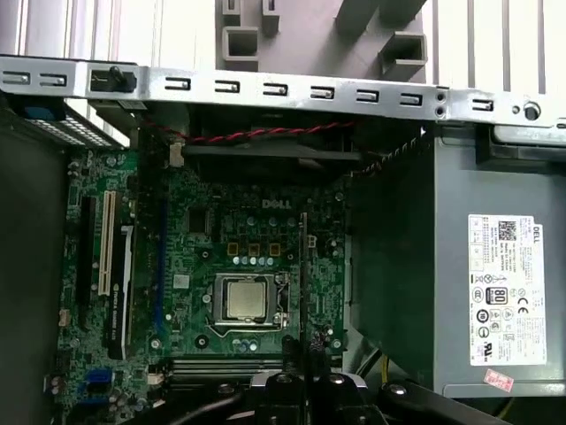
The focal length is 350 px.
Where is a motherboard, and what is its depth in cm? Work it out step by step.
Location: (181, 294)
Edges: (63, 280), (343, 295)
Apparent span = √((343 − 63)² + (295 − 280)²) = 280 px
Real span ≈ 24.3 cm
Depth = focal length × real span / apparent span = 350 × 24.3 / 280 = 30.4 cm
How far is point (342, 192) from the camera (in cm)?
32.6
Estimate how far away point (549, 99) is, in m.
0.177
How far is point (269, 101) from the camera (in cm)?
16.1
